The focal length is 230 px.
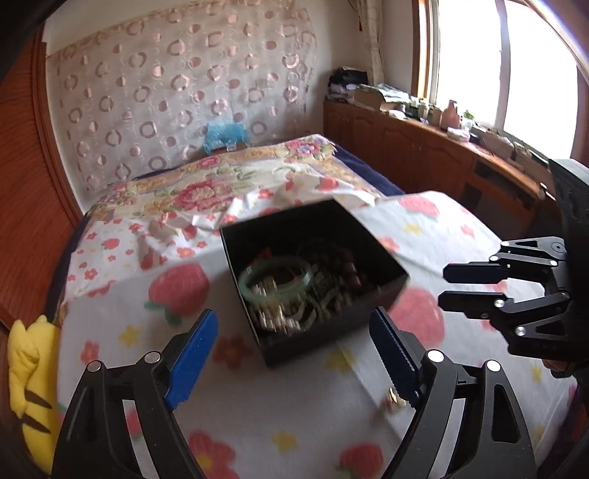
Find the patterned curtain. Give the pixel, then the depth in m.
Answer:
[177, 85], 1.233 m

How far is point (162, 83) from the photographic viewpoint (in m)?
1.162

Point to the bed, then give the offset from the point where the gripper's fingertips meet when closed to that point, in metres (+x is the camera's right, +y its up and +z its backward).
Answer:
(258, 424), offset (-0.027, -0.095, -0.002)

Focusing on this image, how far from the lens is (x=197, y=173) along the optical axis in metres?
1.066

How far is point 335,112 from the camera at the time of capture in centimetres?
177.8

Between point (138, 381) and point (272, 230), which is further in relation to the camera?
point (272, 230)

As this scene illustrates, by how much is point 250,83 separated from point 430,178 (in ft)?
5.144

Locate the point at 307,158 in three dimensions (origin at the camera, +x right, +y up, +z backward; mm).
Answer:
(75, 503, -1167)

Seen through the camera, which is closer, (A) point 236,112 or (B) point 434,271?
(B) point 434,271

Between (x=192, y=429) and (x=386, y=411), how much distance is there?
15.4cm

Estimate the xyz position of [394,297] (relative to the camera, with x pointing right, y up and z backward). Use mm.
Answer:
(85, -40, -176)

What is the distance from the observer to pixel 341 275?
0.653 ft

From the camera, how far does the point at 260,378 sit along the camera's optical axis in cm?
16.0

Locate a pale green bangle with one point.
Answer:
(276,280)

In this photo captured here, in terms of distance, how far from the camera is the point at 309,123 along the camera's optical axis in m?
1.926

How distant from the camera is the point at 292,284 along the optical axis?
0.642 feet

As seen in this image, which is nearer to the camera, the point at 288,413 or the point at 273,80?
the point at 288,413

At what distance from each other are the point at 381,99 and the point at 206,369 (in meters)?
1.757

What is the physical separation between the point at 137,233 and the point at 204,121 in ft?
4.348

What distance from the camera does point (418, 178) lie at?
1.279 meters
